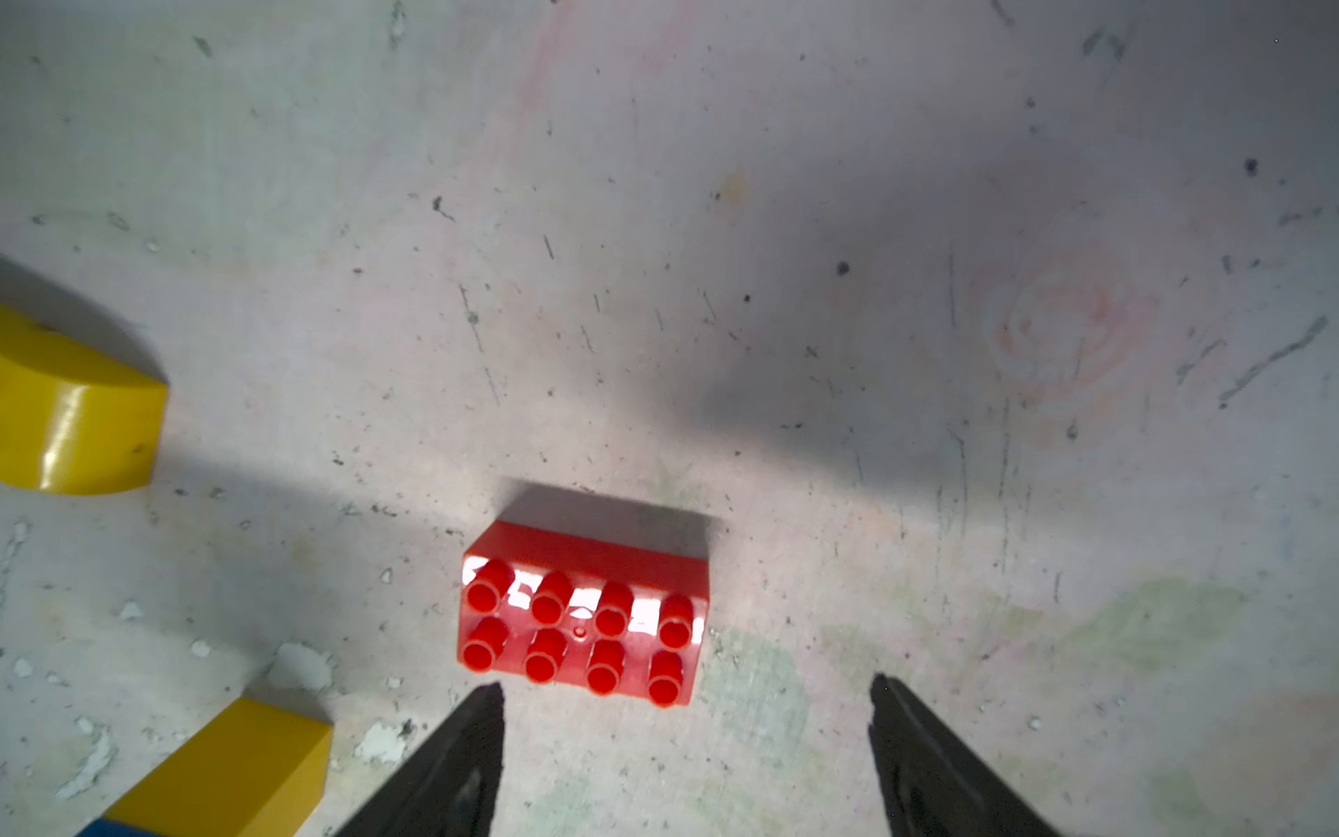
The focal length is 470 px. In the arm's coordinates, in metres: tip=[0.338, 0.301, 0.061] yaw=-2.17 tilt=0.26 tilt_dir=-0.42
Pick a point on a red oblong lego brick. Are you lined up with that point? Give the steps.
Red oblong lego brick: at (583, 623)
Where the gripper would land: (682, 627)
Gap right in the picture ≈ -0.025 m
Gap up in the picture ≈ -0.002 m
Picture right, in the arm's axes = (cos(yaw), sin(yaw)) = (cos(-2.17), sin(-2.17)) = (-0.564, -0.826)
Picture up, in the arm's axes = (-sin(yaw), cos(yaw)) = (0.826, -0.564)
Move = gap right × picture right + gap up × picture up = -0.025 × (-0.564, -0.826) + (-0.002) × (0.826, -0.564) = (0.012, 0.022) m
Goal = tip + move = (0.338, 0.301) + (0.012, 0.022) = (0.350, 0.323) m
Length of the move = √(0.012² + 0.022²) = 0.025 m
Lined up (within 0.02 m)? 0.025 ≥ 0.02, so no
